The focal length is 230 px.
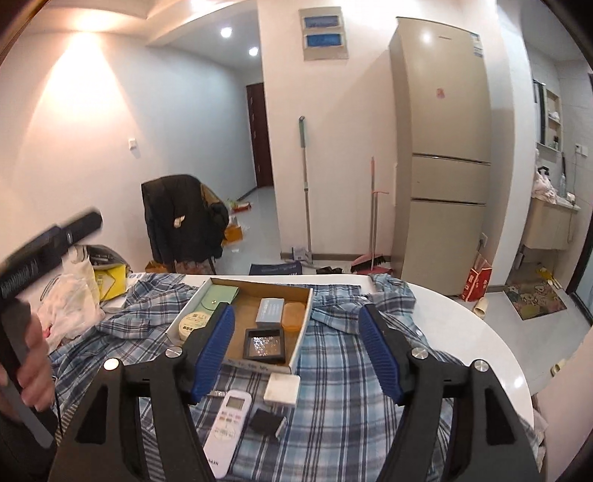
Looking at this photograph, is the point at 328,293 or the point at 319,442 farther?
the point at 328,293

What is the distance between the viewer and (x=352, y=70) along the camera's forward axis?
1.273m

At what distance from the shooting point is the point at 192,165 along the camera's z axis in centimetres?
257.4

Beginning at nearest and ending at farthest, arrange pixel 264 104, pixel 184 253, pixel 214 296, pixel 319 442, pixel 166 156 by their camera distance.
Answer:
pixel 319 442 → pixel 214 296 → pixel 184 253 → pixel 166 156 → pixel 264 104

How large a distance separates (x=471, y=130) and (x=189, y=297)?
144.8cm

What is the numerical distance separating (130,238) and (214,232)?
90.7 centimetres

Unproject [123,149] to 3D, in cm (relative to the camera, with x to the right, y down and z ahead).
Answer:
(-152.5, -82.4, 149.4)

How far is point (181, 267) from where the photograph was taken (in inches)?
79.27

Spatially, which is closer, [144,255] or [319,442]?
[319,442]

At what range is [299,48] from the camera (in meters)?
1.262

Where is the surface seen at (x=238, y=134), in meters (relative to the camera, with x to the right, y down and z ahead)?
(-1.025, -1.898, 3.714)

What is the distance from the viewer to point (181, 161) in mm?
2353

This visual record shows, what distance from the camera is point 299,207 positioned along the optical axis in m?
1.813

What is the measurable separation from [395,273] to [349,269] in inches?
15.09

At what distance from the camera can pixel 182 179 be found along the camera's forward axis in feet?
4.722

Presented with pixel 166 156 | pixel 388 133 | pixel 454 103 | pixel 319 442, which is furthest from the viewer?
pixel 166 156

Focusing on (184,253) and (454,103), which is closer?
(454,103)

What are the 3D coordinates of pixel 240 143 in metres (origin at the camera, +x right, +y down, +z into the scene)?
(-1.004, -1.762, 3.843)

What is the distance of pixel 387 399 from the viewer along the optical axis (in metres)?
0.256

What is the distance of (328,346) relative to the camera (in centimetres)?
36.5

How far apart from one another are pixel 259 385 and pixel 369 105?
1682 millimetres

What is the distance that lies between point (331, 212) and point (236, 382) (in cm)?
157.6

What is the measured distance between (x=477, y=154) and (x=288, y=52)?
4.739 feet
